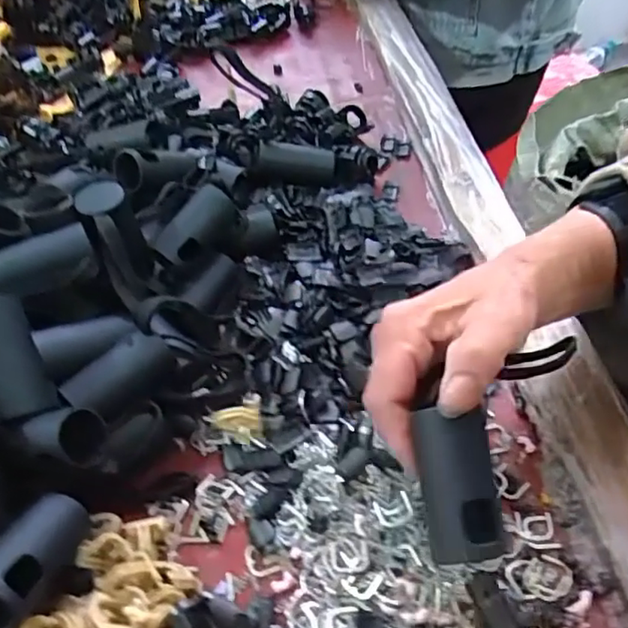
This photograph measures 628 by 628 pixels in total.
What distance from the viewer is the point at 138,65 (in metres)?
0.70

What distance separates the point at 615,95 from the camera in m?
0.64

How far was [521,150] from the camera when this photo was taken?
52.5cm

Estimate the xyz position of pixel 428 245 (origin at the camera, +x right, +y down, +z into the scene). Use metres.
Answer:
(0.085, -0.048, 0.442)

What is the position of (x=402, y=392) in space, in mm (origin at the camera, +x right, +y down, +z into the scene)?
(38, 34, 253)

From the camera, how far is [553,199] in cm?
44.4

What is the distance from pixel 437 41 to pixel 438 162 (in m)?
0.30

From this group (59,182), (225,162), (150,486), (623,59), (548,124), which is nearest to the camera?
(150,486)

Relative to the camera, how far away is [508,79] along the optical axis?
0.77m

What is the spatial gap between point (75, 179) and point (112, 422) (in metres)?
0.22

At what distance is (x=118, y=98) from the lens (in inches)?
23.93

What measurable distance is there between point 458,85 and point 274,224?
43.3 cm

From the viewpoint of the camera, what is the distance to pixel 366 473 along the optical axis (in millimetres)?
322

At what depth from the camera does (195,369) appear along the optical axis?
14.82 inches

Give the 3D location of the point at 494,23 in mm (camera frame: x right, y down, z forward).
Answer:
(205, -324, 705)

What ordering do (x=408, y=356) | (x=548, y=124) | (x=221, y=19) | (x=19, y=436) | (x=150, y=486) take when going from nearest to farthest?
(x=408, y=356) → (x=19, y=436) → (x=150, y=486) → (x=548, y=124) → (x=221, y=19)

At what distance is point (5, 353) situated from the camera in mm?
312

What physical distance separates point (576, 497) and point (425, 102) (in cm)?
38.7

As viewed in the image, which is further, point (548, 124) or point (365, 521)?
point (548, 124)

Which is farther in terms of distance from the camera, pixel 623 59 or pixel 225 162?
pixel 623 59

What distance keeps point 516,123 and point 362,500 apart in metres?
0.69

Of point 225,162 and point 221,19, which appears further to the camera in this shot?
point 221,19

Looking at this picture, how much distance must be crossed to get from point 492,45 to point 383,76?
167mm
